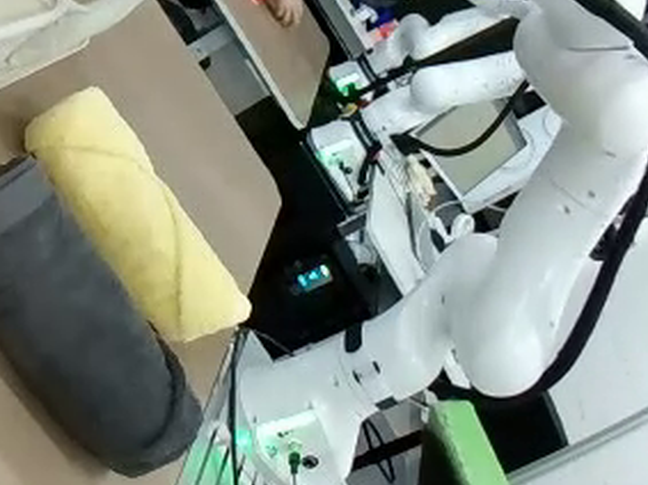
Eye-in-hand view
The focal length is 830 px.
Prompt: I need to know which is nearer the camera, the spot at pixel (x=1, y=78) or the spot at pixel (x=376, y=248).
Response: The spot at pixel (x=1, y=78).

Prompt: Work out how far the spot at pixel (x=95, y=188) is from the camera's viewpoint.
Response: Approximately 597mm.

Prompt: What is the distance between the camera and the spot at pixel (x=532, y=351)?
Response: Approximately 921mm.

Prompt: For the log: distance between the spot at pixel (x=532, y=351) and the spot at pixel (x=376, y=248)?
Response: Approximately 1276mm.

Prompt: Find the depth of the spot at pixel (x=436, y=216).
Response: Approximately 2893mm.

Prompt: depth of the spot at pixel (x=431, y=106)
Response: Approximately 2098mm.

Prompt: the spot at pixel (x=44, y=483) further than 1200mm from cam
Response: Nope.

